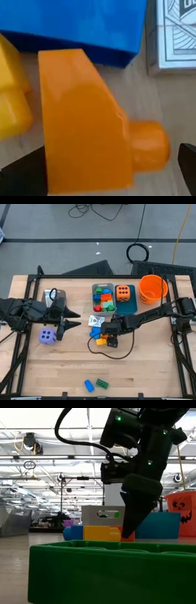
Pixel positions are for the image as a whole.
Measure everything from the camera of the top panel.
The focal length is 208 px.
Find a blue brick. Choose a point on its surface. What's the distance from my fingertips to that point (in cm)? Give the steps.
Where the fingertips would meet: at (115, 151), depth ~ 10.9 cm
Blue brick: at (72, 26), depth ~ 8.9 cm
Forward = object depth - fingertip depth = 8.9 - 10.9 = -2.0 cm
Right of the fingertips ~ -2.0 cm
Down from the fingertips ~ -5.7 cm
Total distance = sqrt(forward**2 + right**2 + down**2) = sqrt((-2.0)**2 + (-2.0)**2 + (-5.7)**2) = 6.4 cm
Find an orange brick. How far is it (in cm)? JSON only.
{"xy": [83, 121], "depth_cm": 8.5}
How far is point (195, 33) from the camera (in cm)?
10.4
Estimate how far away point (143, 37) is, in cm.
11.9
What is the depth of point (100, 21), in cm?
8.9
